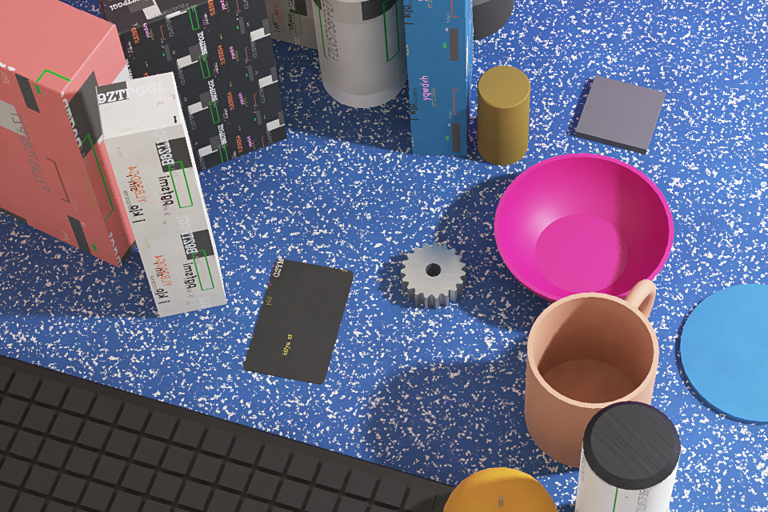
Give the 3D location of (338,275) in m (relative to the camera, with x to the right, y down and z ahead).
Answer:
(-0.031, 0.013, 1.185)

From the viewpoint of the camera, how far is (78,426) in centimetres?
111.8

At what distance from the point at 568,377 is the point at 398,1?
0.27m

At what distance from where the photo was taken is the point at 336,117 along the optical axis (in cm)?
125.3

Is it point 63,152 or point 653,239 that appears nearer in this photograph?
point 63,152

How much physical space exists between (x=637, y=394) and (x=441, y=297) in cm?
17.6

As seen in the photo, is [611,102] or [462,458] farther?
[611,102]

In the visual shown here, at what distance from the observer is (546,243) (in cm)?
118.6

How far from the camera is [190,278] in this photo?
114.2cm

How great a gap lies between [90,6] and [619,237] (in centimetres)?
43.1

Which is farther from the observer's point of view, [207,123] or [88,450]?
[207,123]

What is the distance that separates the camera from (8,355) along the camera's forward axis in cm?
116.6

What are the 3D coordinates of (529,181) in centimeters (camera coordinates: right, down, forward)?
(9.6, -5.0, 118.1)

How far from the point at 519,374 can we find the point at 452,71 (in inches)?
7.85

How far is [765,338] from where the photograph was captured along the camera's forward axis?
114.2cm

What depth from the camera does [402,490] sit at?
1.08 m

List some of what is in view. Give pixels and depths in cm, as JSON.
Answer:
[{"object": "gear", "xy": [438, 284], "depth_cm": 116.2}, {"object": "mug", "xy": [587, 365], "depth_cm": 113.8}]

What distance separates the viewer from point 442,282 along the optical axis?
1163mm
